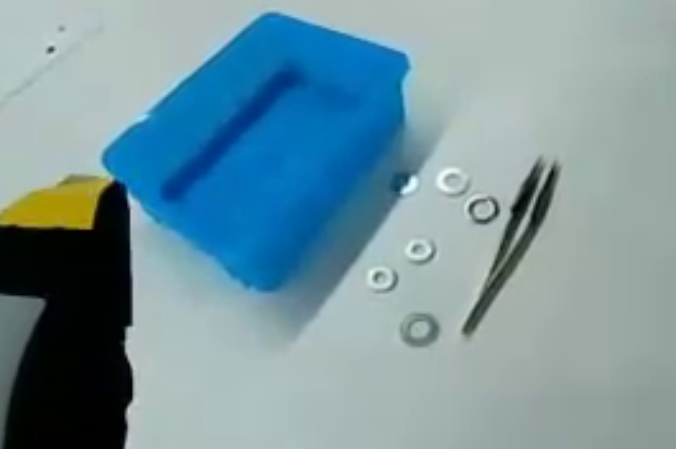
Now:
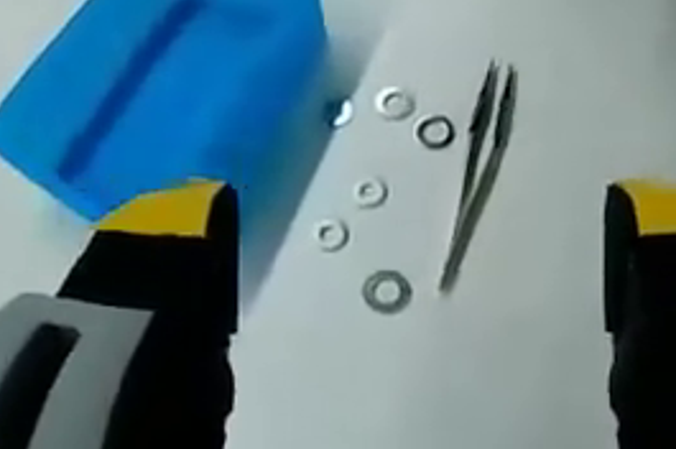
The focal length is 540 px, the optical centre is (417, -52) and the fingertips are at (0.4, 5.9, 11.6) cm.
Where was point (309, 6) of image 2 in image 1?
[393, 94]
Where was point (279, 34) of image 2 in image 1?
[363, 113]
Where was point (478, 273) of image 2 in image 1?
[500, 324]
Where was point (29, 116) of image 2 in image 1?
[143, 149]
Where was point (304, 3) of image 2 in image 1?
[389, 91]
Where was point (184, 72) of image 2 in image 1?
[279, 133]
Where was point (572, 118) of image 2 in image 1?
[604, 207]
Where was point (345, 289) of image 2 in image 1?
[386, 326]
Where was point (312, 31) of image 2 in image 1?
[392, 115]
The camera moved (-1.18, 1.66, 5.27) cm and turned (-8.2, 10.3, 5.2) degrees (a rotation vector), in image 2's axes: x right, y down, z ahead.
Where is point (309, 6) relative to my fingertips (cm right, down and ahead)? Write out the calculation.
Same point in image 1: (393, 94)
Lens distortion: too large to triangulate
Depth by eye: about 26.7 cm
Right of the camera = (x - centre x) * depth / focal length = (309 - 417) * 26.7 / 540 = -5.3 cm
Down from the camera = (y - centre y) * depth / focal length = (6 - (-52)) * 26.7 / 540 = 2.9 cm
Offset = (right, down, depth) - fingertips = (-5.3, 2.9, 26.7) - (0.4, 5.9, 11.6) = (-5.7, -3.0, 15.1) cm
If I closed now, would that point be between the fingertips? no
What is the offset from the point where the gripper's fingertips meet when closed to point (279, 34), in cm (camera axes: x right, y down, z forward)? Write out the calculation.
Same point in image 1: (363, 113)
Lens distortion: too large to triangulate
Depth by eye: about 24.1 cm
Right of the camera: about -6.4 cm
Down from the camera: about 3.9 cm
Offset = (right, down, depth) - fingertips = (-6.4, 3.9, 24.1) - (0.4, 5.9, 11.6) = (-6.8, -2.0, 12.5) cm
If I closed now, would that point be between the fingertips? no
